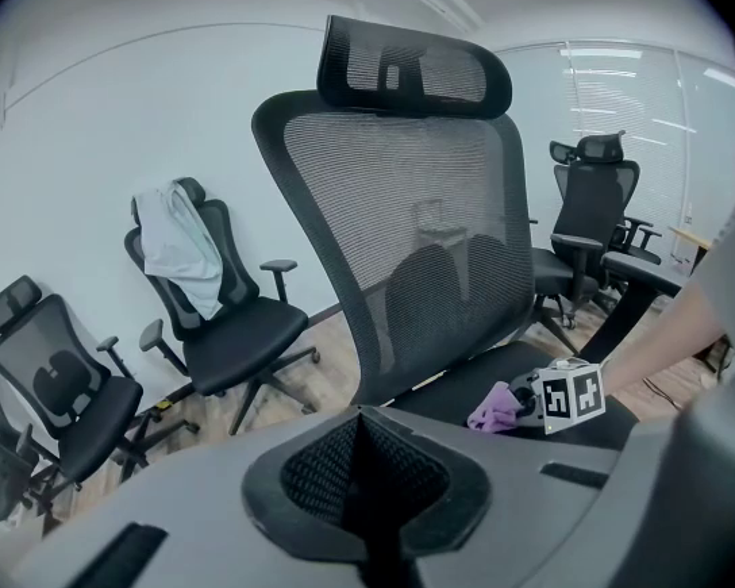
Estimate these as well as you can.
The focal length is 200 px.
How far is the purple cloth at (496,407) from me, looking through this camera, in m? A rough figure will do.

0.31 m

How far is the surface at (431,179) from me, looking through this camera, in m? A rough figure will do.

0.30 m

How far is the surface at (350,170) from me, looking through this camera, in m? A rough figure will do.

0.26 m

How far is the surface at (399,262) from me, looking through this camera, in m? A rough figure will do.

0.30 m

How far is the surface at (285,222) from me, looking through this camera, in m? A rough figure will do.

1.14 m

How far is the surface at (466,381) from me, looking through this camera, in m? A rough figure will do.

0.43 m

